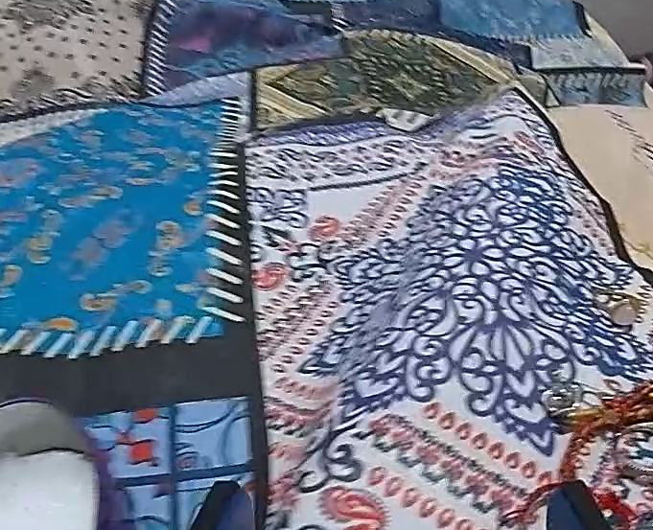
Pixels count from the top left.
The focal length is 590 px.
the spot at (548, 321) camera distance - 0.179 m
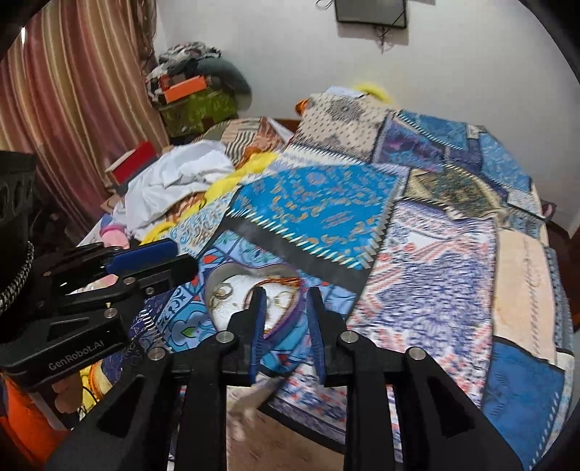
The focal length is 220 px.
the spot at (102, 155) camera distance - 1.153 m
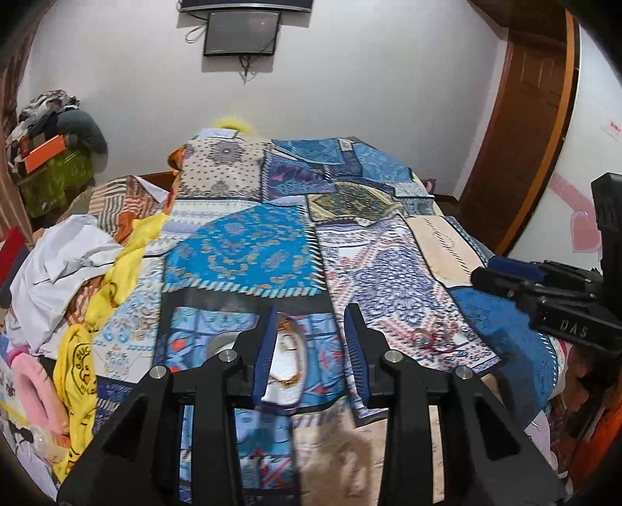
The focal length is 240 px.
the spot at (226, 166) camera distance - 0.560 m
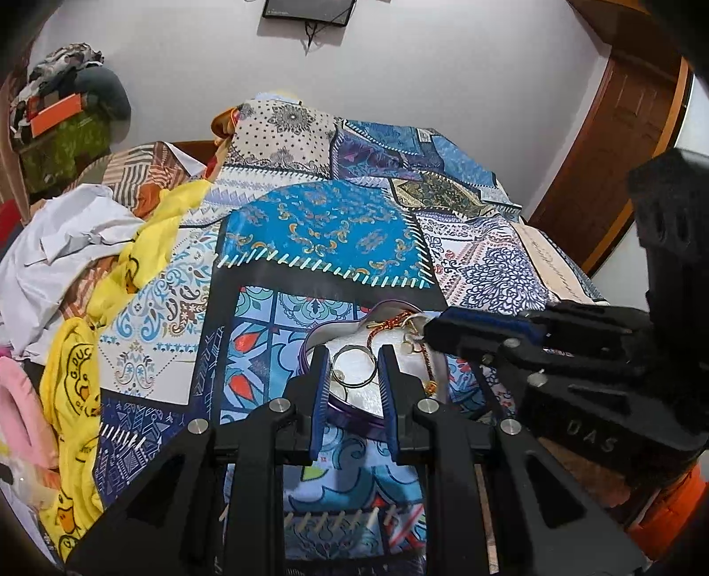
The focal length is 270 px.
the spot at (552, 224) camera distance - 1.727 m
